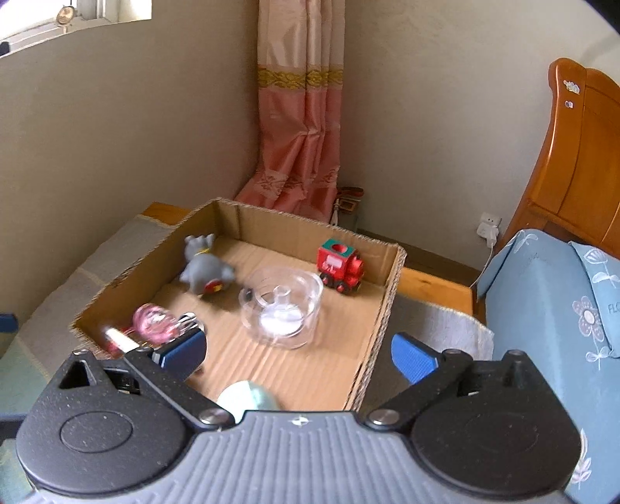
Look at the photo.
What depth does the camera see the surface at 457,258 at? Tell me briefly.
Answer:
Somewhere near 113.0 centimeters.
What depth does the camera see the surface at 204,244 at? Tell me briefly.
Answer:
Somewhere near 31.8 centimeters.
What depth does the camera see the surface at 440,266 at? Tell me briefly.
Answer:
Somewhere near 116.0 centimeters.
What depth does the camera see the surface at 515,294 at? Tell me briefly.
Answer:
Somewhere near 65.0 centimeters.
